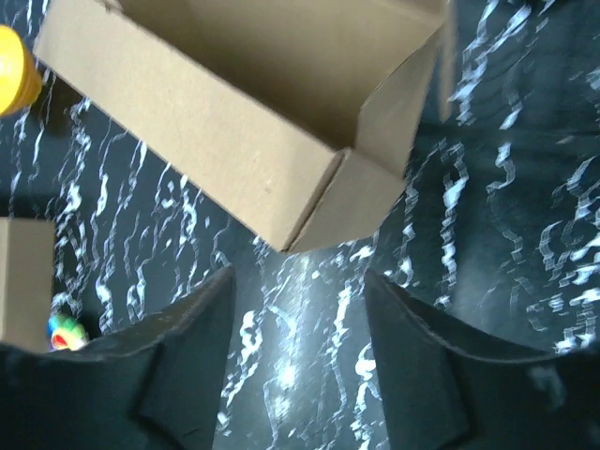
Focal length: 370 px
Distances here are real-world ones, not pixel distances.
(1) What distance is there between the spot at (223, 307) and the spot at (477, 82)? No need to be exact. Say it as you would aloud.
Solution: thirty-two centimetres
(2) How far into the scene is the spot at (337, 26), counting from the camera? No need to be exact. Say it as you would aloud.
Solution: twenty-four centimetres
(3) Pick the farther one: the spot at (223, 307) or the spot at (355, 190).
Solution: the spot at (355, 190)
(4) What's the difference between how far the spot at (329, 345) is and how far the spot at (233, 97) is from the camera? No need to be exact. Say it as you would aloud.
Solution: seventeen centimetres
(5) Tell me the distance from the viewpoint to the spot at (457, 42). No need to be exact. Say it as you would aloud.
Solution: thirty-four centimetres
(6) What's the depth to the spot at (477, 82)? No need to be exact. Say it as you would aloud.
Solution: thirty-three centimetres
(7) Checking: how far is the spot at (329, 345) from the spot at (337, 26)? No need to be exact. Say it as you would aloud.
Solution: twenty-eight centimetres
